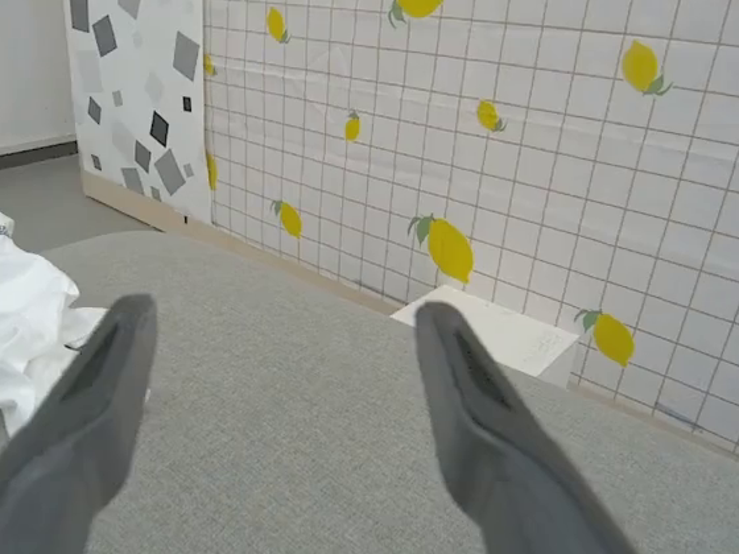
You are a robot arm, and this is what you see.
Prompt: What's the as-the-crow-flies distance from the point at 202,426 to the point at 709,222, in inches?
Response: around 26.9 inches

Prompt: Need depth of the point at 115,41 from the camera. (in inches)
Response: around 54.2 inches

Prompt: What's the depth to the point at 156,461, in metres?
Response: around 0.337 metres

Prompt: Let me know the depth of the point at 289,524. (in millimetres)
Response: around 311 millimetres

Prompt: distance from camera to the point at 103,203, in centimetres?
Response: around 163.8 centimetres

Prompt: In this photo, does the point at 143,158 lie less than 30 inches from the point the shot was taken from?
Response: nope

